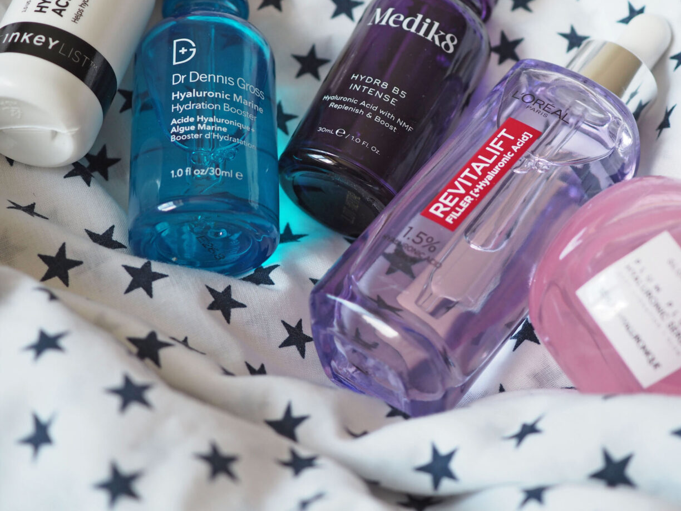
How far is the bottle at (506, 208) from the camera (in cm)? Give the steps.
Edge pixels: (650, 13), (351, 389)
Actual span ≈ 10.8 cm
Span in the image = √((650 - 351)² + (389 - 13)²) = 480 px
Focal length ≈ 1390 px
Distance = focal length × actual span / span in the image = 1390 × 10.8 / 480 = 31.3 cm
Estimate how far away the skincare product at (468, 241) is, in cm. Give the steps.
Edge pixels: (656, 15), (355, 391)
Actual span ≈ 10.9 cm
Span in the image = √((656 - 355)² + (391 - 15)²) = 482 px
Distance = focal length × actual span / span in the image = 1390 × 10.9 / 482 = 31.4 cm
